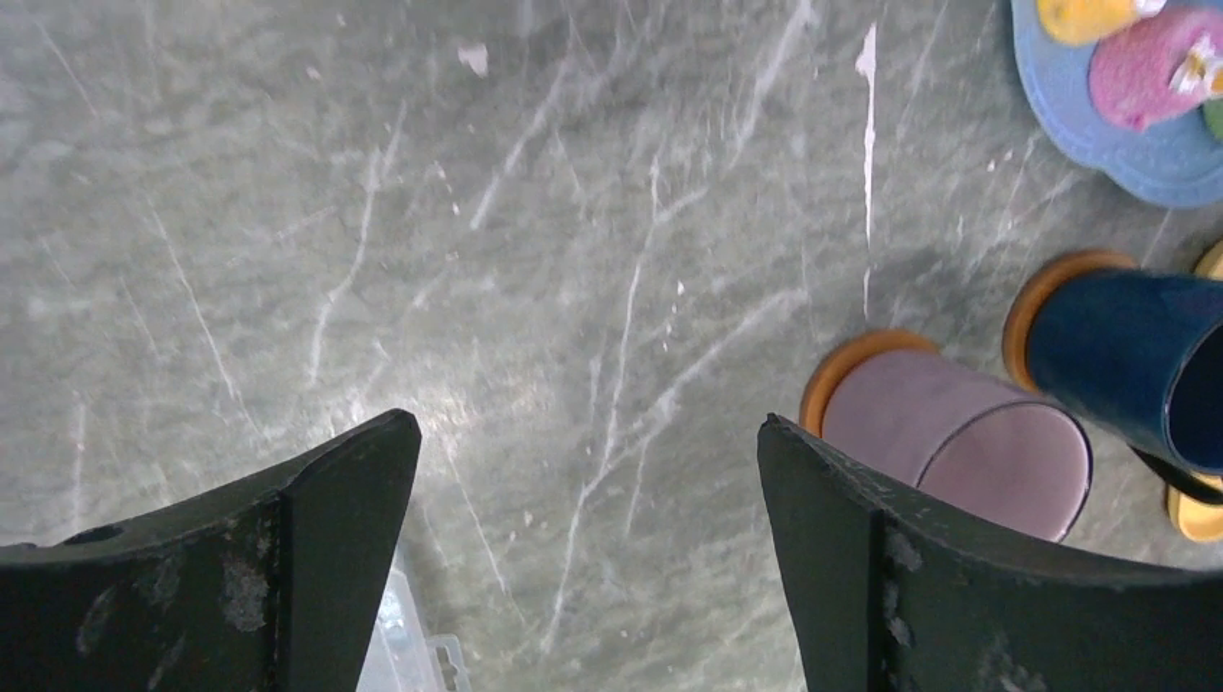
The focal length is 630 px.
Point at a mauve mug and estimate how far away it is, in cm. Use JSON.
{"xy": [932, 421], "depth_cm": 26.6}
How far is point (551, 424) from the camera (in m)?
0.315
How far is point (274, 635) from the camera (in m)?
0.087
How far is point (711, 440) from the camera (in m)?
0.337
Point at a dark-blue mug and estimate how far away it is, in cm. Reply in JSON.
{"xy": [1114, 335], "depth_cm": 29.7}
